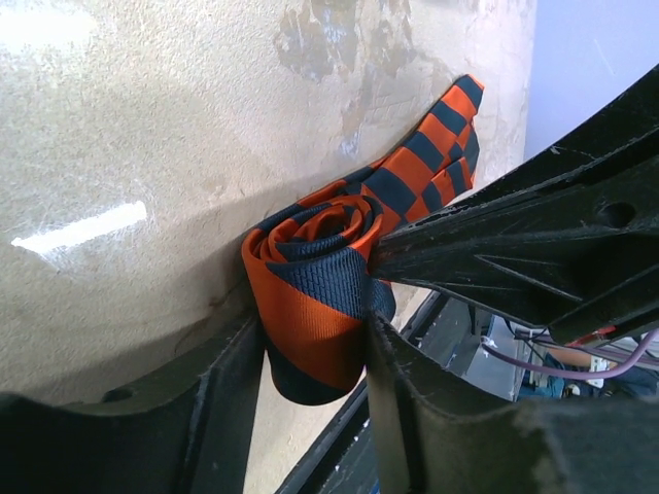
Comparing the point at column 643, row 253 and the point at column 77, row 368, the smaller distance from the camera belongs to the point at column 77, row 368.
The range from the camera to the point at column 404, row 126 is 9.7 inches.
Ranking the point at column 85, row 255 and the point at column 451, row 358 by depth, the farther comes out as the point at column 451, row 358.
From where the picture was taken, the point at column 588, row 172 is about 5.0 inches away.
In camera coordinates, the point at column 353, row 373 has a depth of 5.3 inches.
